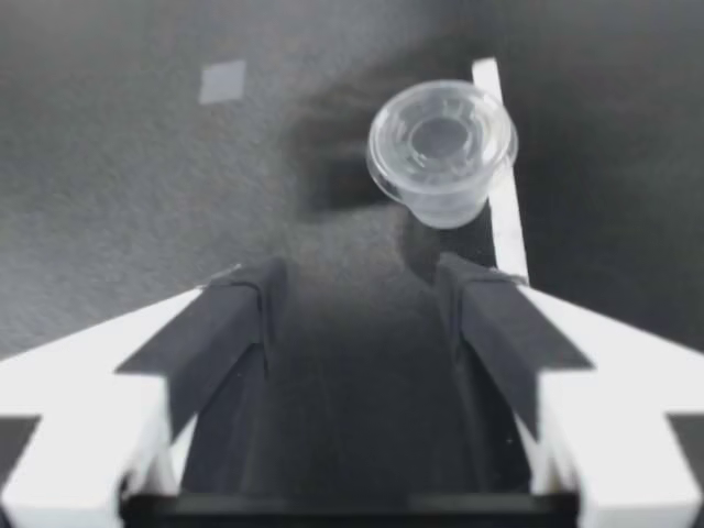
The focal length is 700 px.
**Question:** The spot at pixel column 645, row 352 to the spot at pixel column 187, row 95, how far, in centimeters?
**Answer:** 25.0 centimeters.

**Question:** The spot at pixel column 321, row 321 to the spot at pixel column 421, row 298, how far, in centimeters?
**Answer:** 3.3 centimeters.

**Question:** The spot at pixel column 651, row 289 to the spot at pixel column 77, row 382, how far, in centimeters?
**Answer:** 18.4 centimeters.

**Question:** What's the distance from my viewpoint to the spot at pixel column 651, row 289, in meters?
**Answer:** 0.212 meters.

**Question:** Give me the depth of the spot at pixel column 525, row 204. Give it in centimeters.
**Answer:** 23.4 centimeters.

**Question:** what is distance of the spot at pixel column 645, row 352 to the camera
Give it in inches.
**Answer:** 3.0 inches.

